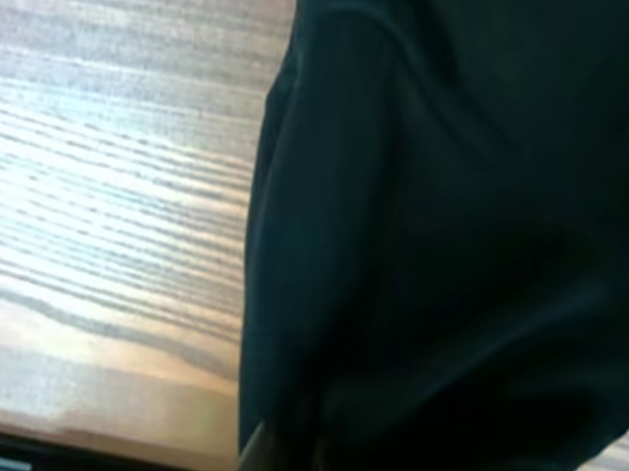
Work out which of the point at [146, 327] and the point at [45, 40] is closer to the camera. the point at [45, 40]
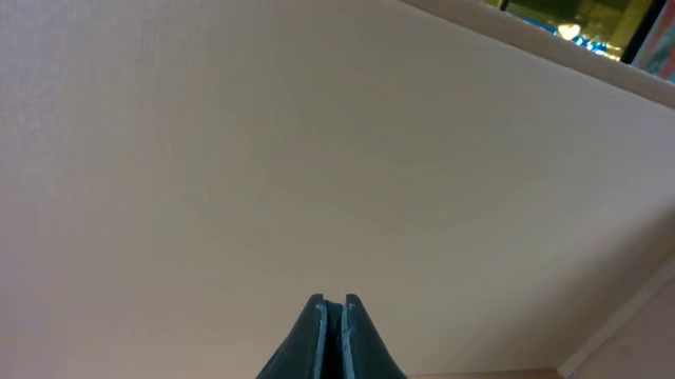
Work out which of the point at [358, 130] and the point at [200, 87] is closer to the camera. the point at [200, 87]
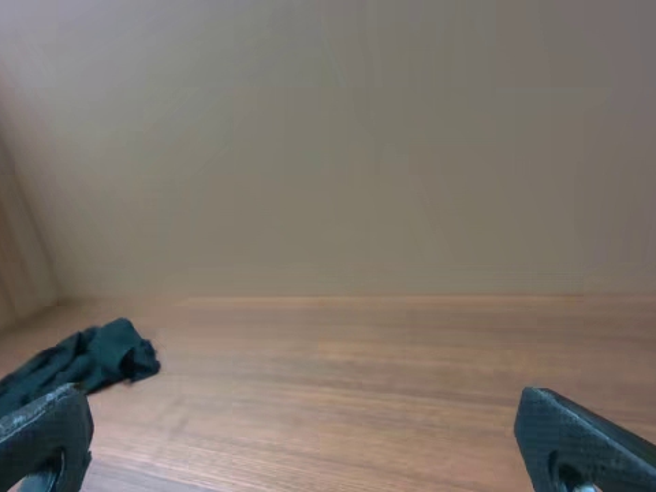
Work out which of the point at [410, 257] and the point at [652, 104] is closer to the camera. the point at [652, 104]
